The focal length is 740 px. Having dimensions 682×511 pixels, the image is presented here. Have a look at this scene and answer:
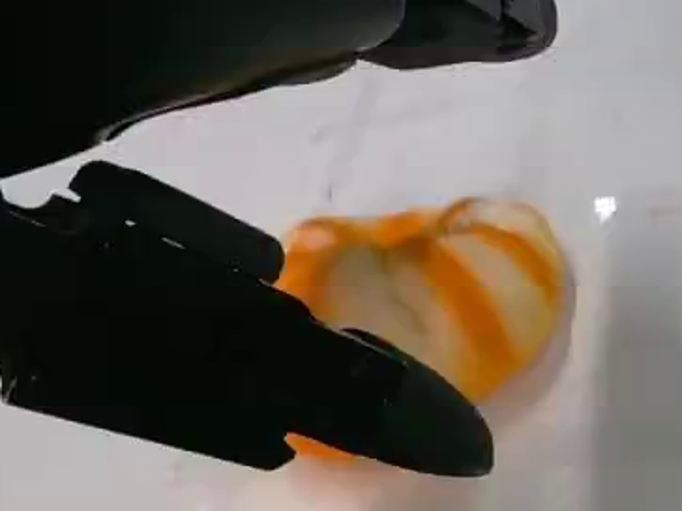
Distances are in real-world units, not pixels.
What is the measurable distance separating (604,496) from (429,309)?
0.065 metres

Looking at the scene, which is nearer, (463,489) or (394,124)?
(463,489)

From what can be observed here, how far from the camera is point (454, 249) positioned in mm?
206

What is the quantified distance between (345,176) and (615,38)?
0.475ft

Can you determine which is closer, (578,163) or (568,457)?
(568,457)

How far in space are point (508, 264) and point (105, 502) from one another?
0.515ft

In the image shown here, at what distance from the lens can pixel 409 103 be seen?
14.67 inches

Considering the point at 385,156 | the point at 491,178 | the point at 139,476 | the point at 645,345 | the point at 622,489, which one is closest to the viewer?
the point at 622,489

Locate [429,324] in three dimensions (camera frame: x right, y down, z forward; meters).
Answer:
(0.024, 0.018, 0.196)

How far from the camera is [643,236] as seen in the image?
0.240m

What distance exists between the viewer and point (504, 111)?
12.98 inches

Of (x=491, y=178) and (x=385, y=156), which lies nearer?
(x=491, y=178)

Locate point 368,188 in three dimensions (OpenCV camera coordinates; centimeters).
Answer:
(1.3, -3.0, 32.9)

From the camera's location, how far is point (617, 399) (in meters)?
0.202

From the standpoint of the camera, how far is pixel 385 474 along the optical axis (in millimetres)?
218

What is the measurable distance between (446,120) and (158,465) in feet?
0.640

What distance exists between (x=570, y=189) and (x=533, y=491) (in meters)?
0.124

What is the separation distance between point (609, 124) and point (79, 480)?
9.50 inches

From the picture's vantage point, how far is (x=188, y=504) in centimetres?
24.1

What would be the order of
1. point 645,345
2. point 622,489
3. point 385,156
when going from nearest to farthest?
1. point 622,489
2. point 645,345
3. point 385,156

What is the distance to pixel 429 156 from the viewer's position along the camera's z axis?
329 mm

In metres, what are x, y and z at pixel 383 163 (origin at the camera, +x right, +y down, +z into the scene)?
(0.020, -0.042, 0.339)

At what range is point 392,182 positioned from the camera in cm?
32.5
